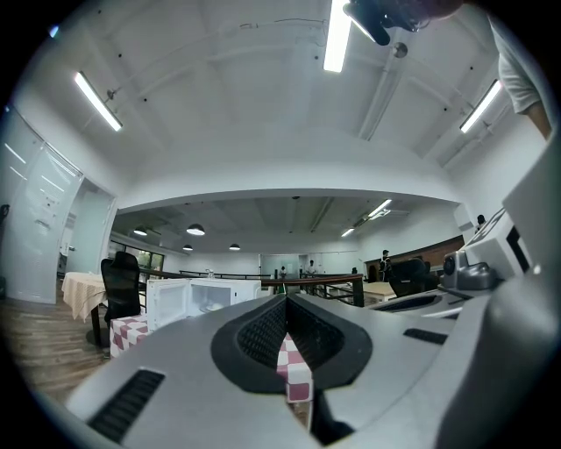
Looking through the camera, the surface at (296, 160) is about 75 inches away.
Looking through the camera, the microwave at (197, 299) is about 30 inches away.
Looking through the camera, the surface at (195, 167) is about 78 inches away.
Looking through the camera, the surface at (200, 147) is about 84 inches away.
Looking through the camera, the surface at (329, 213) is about 196 inches away.
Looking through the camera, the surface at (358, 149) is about 79 inches away.
